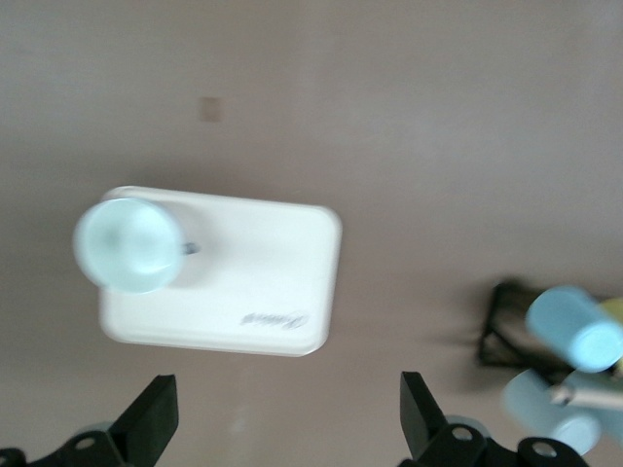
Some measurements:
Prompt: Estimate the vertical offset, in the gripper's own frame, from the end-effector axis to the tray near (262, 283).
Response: It's 3.5 centimetres down in the gripper's frame.

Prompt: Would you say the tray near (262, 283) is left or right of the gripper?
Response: From what I can see, left.

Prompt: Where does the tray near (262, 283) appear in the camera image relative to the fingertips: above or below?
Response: The tray near (262, 283) appears above the fingertips in the camera image.

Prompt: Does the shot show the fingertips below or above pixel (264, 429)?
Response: The fingertips appear above pixel (264, 429) in the shot.

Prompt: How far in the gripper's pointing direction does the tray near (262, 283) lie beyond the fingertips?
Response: Approximately 37.0 centimetres.

